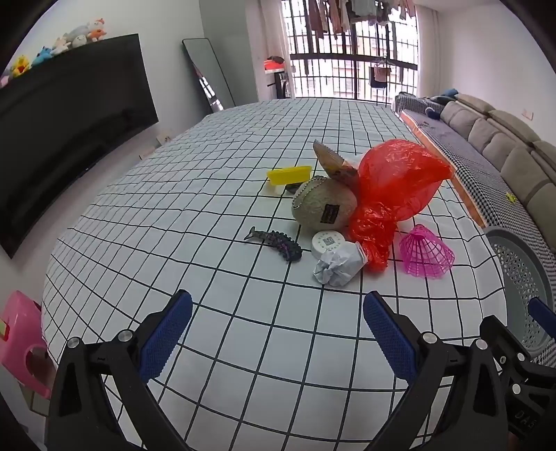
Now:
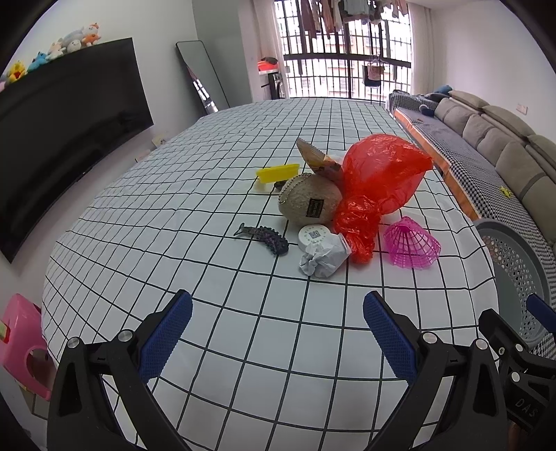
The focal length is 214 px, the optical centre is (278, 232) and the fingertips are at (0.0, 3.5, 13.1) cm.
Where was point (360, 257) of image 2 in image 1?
[376, 266]
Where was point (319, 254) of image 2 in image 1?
[336, 263]
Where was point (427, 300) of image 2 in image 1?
[440, 311]
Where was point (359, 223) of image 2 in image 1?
[375, 231]
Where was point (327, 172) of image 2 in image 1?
[343, 177]
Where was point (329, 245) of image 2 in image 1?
[346, 253]
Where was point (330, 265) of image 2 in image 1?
[345, 274]
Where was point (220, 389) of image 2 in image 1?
[230, 401]
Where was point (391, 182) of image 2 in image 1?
[408, 189]
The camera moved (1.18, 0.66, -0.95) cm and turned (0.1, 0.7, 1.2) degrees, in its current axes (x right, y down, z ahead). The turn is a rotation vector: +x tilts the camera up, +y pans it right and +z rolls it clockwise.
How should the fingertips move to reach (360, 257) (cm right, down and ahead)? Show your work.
In image 1: (376, 266)
Lens distortion: too large to triangulate
Depth ≈ 20.7 cm
Right of the camera ≈ 8.4 cm
Down from the camera ≈ 2.7 cm
Offset = (right, down, depth) - fingertips = (8.4, 2.7, 20.7) - (0.0, 3.5, 13.1) = (8.4, -0.8, 7.6) cm
Is that point where the fingertips would close? no
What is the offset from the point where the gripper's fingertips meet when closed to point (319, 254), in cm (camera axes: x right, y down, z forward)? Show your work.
In image 1: (336, 263)
Lens distortion: too large to triangulate
Depth ≈ 19.5 cm
Right of the camera = (x - centre x) × depth / focal length = (319 - 278) × 19.5 / 214 = 3.7 cm
Down from the camera = (y - centre y) × depth / focal length = (254 - 232) × 19.5 / 214 = 2.0 cm
Offset = (right, down, depth) - fingertips = (3.7, 2.0, 19.5) - (0.0, 3.5, 13.1) = (3.7, -1.5, 6.4) cm
Is that point where the fingertips would close? no
